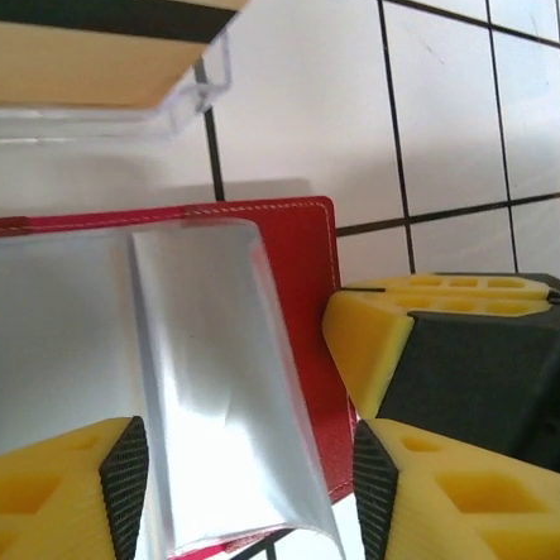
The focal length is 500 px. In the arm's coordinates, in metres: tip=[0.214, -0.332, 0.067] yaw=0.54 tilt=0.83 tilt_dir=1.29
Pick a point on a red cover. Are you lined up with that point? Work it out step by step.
Red cover: pixel (297, 225)
Spot straight below the gripper: (135, 399)
Error right in the image ~ 0.056 m
Error up in the image ~ 0.050 m
Image right, in the arm's axes = (cos(yaw), sin(yaw)) = (cos(0.54), sin(0.54)) = (0.858, 0.514)
Image up, in the arm's axes = (-sin(yaw), cos(yaw)) = (-0.514, 0.858)
Move = error right * image right + error up * image up = 0.056 * (0.858, 0.514) + 0.050 * (-0.514, 0.858) = (0.022, 0.072) m
Goal = tip + move = (0.214, -0.332) + (0.022, 0.072) = (0.236, -0.260) m
Distance to move = sqrt(0.022**2 + 0.072**2) = 0.075 m
Lined up (within 0.02 m)? 0.075 >= 0.02, so no
